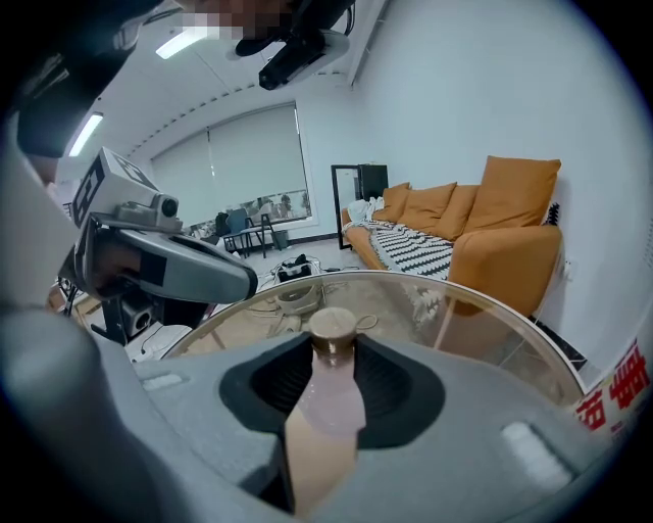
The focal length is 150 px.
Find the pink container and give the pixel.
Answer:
(330, 403)

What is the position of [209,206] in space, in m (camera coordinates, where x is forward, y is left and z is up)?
(2.772, 2.525, 1.100)

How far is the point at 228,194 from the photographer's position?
2730mm

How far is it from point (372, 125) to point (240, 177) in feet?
8.467

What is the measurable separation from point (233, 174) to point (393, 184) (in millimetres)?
2944

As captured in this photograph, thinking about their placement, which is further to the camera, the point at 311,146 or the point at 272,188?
the point at 272,188

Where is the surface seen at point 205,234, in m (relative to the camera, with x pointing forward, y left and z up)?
(2.834, 2.635, 0.510)

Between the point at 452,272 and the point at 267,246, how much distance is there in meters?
2.982

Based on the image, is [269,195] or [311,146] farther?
[269,195]

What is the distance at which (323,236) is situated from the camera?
9.769 ft

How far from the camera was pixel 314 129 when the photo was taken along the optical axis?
2316 millimetres

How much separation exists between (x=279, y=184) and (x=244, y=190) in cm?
73.2

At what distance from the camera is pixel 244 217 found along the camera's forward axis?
8.821ft

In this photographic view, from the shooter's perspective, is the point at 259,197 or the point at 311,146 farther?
the point at 259,197

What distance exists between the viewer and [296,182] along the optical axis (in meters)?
2.768

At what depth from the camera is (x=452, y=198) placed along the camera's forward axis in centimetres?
77.2

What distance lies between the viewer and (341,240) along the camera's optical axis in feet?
7.133

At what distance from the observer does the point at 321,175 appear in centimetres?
262.4
